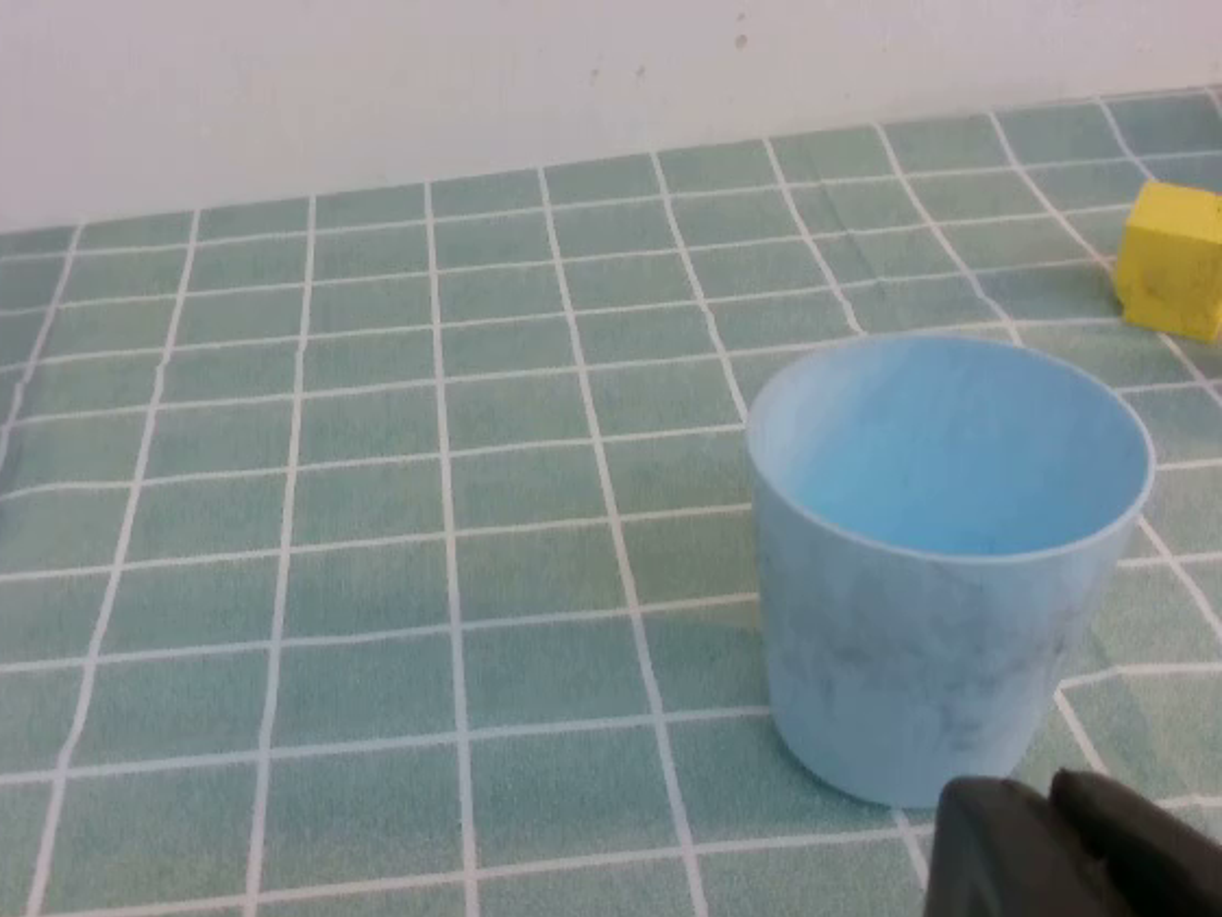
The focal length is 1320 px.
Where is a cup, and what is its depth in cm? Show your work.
Position in the image: (944, 563)
Edges: (761, 584), (1121, 554)
Size in the image = √((1121 − 761)² + (584 − 554)²) = 361 px
Physical size ≈ 7.1 cm
Depth = focal length × physical size / size in the image = 1320 × 7.1 / 361 = 26.0 cm
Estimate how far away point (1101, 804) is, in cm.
10.6
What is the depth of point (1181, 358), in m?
0.457
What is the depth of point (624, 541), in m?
0.399
